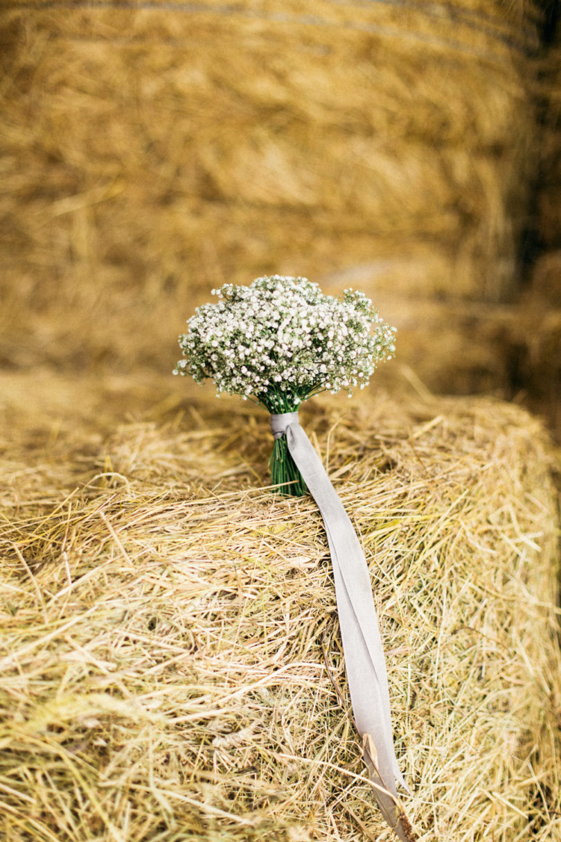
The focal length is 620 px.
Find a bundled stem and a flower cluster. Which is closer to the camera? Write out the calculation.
Bundled stem: at (285, 470), depth ≈ 77.5 cm
Flower cluster: at (285, 341), depth ≈ 67.6 cm
Compare the depths: 67.6 < 77.5
Closer: flower cluster
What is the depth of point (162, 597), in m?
0.625
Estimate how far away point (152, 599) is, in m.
0.622
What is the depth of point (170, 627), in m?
0.624
